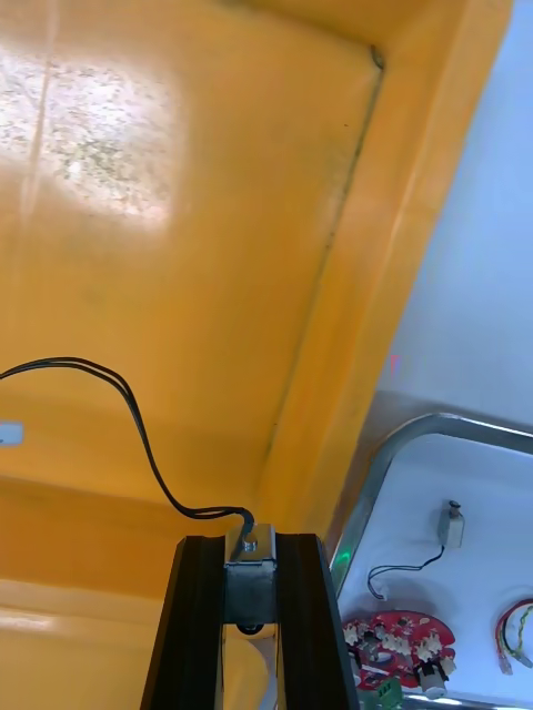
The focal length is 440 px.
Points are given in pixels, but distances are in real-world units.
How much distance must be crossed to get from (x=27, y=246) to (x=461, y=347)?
24.4 centimetres

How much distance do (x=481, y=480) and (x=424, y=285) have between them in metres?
0.135

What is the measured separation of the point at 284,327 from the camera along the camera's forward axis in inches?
9.49

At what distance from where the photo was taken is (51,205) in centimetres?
21.5

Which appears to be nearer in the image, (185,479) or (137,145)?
(137,145)

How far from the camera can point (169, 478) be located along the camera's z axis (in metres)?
0.260

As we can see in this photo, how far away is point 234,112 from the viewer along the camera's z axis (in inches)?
8.30

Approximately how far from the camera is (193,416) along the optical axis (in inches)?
9.88

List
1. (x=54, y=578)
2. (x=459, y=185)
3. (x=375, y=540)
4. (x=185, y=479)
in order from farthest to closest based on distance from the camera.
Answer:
(x=375, y=540)
(x=185, y=479)
(x=459, y=185)
(x=54, y=578)

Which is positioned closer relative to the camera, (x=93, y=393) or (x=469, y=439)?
(x=93, y=393)

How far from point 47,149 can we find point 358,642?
352mm

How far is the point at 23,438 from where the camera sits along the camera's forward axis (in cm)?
24.6

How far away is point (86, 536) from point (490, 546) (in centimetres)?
25.9

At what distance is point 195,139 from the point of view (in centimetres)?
21.3

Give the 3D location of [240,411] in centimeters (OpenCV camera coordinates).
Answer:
(-0.9, 3.9, 25.2)

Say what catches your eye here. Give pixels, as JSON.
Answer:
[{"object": "black cable", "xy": [136, 412]}]

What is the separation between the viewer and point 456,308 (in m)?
0.248

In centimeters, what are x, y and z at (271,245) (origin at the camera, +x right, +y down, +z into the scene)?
(0.8, -5.2, 22.9)
